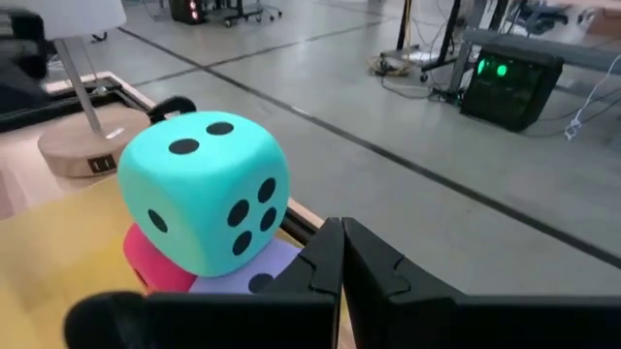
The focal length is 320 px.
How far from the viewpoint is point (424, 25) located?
417.6 cm

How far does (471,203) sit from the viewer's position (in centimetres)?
167.4

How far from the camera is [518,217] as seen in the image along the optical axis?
1.59 meters

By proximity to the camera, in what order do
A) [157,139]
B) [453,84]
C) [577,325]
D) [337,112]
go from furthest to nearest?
[453,84] > [337,112] > [157,139] > [577,325]

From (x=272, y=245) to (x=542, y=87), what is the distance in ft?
8.37

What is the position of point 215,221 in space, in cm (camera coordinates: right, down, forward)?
(-5.2, 2.5, 17.1)

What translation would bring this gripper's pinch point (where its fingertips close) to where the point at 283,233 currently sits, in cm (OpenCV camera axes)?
(-4.0, 4.2, 21.8)

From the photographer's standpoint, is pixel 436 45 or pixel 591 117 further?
pixel 436 45

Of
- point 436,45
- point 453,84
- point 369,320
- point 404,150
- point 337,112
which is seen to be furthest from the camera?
point 436,45

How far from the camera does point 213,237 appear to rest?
0.17 metres

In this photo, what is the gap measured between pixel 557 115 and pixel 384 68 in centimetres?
151.2

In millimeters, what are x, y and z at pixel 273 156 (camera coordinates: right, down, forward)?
(-24, -12, 196)

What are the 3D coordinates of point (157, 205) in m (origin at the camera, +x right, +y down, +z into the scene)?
(-0.086, 0.017, 0.175)

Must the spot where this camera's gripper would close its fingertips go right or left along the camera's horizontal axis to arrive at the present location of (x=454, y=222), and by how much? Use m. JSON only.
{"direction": "right", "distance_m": 0.692}

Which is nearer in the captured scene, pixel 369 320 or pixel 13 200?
pixel 369 320

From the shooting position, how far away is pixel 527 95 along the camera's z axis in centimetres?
217.2

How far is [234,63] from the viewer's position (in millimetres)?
3218

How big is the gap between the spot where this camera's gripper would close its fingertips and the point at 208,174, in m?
0.09

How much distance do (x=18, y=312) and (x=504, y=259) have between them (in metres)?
1.59

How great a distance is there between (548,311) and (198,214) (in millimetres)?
156

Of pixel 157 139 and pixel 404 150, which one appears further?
pixel 404 150

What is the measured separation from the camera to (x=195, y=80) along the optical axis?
2.85m

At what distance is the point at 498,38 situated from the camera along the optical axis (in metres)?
2.36

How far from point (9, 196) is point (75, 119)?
13.8cm

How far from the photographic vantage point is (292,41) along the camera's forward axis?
12.819 feet

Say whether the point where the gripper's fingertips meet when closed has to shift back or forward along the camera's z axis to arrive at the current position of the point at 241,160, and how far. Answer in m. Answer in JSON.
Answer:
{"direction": "forward", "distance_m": 0.068}

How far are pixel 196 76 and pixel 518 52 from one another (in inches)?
103.05
